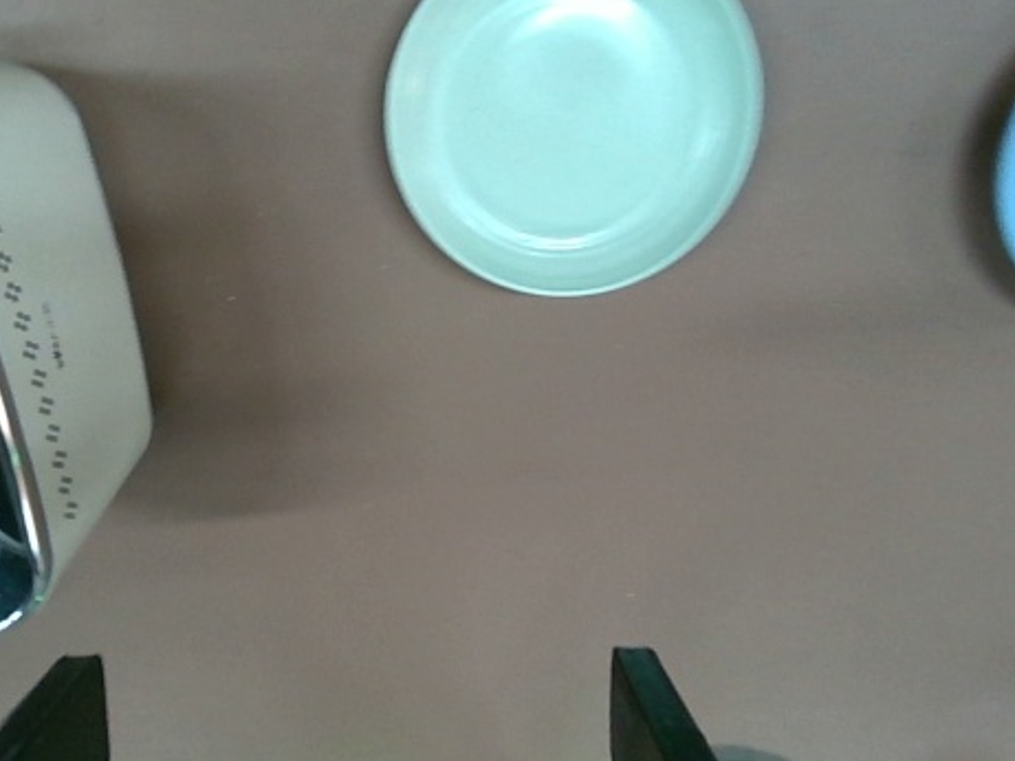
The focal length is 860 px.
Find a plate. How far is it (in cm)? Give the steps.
Pixel: (575, 102)
Opposite edges: (386, 105), (760, 105)
Apparent size = 760 - 386 = 374 px
Real size: about 20.3 cm
Distance = focal length * real size / apparent size = 860 * 20.3 / 374 = 46.7 cm
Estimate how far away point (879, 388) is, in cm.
53.5
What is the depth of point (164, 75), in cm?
46.8
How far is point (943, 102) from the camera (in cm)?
47.9
